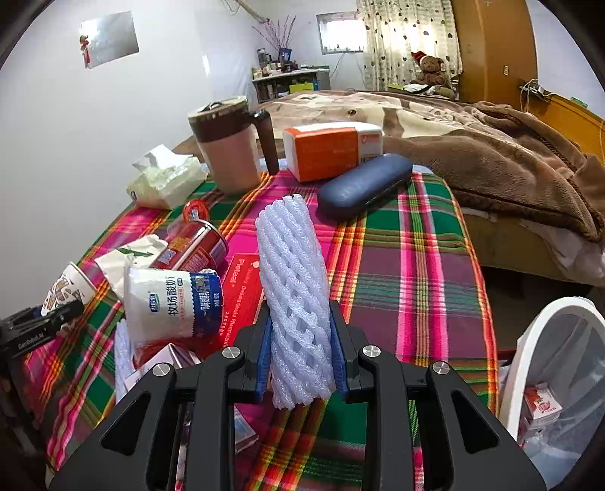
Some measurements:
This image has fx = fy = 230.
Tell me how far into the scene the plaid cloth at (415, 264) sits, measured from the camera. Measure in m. 0.187 m, roughly.
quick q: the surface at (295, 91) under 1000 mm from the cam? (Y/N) N.
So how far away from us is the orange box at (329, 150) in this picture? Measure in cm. Around 28.3 cm.
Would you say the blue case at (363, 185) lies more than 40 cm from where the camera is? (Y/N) N.
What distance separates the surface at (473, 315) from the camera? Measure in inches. The camera is 5.5 in from the surface at (473, 315).
